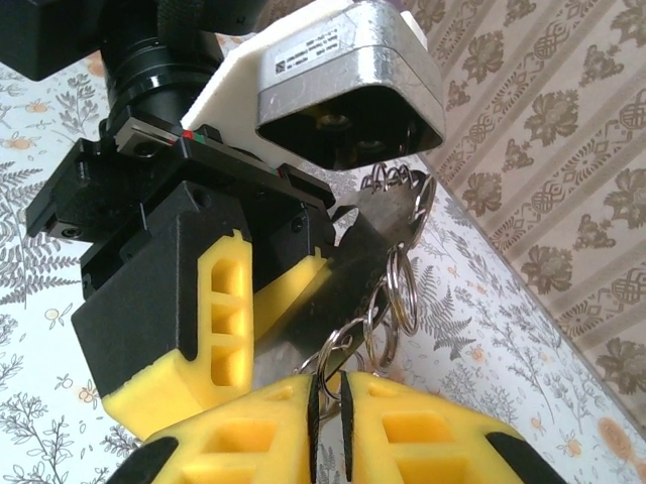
**Question:** So how far away from us is the metal plate at (x=347, y=267) in this picture in metres?
**Answer:** About 0.13 m.

**Question:** So how far away from us is pixel (x=60, y=33) in this picture in metres?
**Answer:** About 0.16 m.

**Question:** So how far away from us is pixel (x=601, y=149) in this picture in metres?
**Answer:** About 0.46 m.

